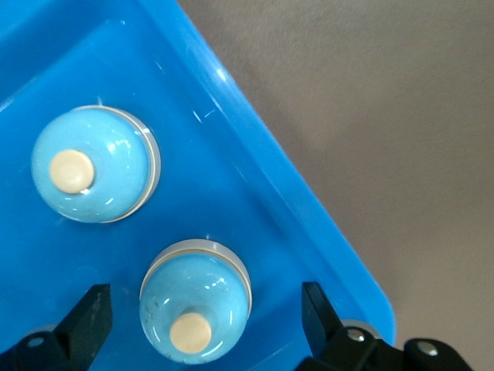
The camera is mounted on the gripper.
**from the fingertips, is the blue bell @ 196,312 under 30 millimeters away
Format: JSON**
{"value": true}

